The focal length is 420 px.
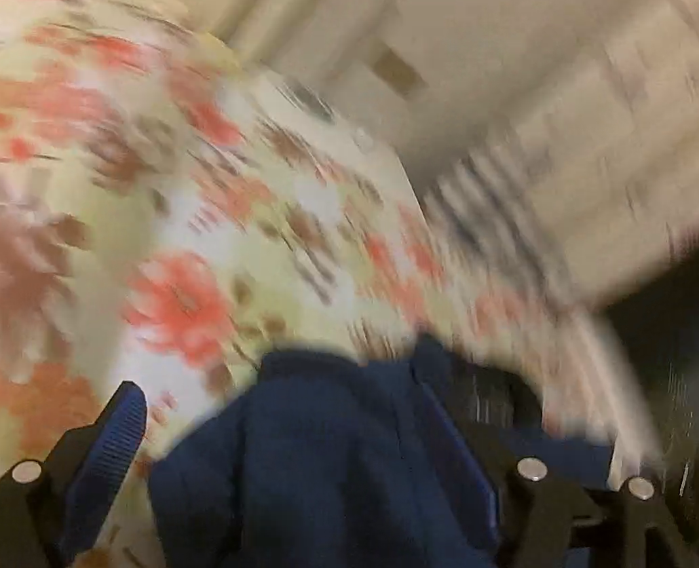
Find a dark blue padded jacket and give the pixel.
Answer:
[336, 483]

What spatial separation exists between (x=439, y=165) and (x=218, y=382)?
49.90 inches

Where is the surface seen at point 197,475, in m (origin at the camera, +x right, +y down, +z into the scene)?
(-0.064, 0.085, 0.163)

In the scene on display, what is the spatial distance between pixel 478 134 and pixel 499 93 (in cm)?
15.8

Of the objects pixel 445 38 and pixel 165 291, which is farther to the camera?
pixel 445 38

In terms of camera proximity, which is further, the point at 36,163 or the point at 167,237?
the point at 167,237

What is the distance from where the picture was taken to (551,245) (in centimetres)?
90.9

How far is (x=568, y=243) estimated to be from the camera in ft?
2.873

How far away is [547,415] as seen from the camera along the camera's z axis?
550 mm

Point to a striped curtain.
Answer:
(621, 103)

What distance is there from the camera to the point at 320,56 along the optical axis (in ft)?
3.393

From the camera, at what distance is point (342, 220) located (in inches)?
16.94

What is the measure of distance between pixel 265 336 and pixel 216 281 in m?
0.048

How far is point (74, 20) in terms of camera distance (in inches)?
8.54

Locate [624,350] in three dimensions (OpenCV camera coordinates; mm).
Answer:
(902, 211, 1137)

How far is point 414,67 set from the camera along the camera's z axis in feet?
3.567

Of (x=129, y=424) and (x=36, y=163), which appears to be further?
(x=36, y=163)

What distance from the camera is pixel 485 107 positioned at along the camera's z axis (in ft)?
3.909

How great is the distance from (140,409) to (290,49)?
113.2 cm
